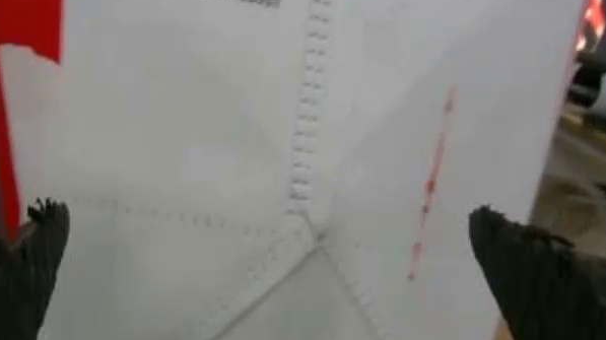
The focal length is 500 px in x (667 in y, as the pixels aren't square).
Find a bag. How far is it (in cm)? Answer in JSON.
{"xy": [271, 160], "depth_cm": 18.7}
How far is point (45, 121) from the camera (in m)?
0.181
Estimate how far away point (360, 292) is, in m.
0.203
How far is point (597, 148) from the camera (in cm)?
106.7
